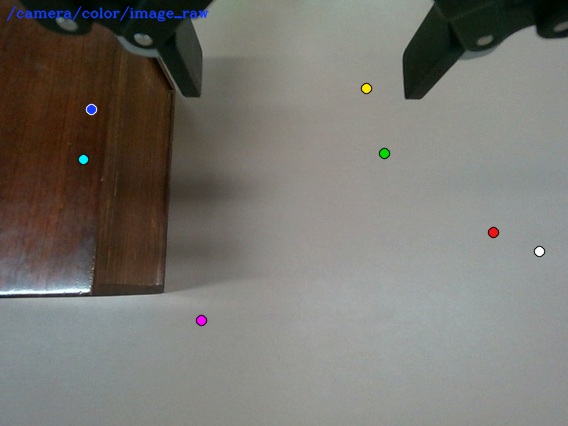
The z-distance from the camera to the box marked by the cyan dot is thirty-four centimetres.
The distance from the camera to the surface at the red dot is fifty-five centimetres.
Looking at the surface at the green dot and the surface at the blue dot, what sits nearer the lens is the surface at the blue dot.
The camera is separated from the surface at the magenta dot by fifty-one centimetres.
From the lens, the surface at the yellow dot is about sixty centimetres away.
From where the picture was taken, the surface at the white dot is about fifty-four centimetres away.
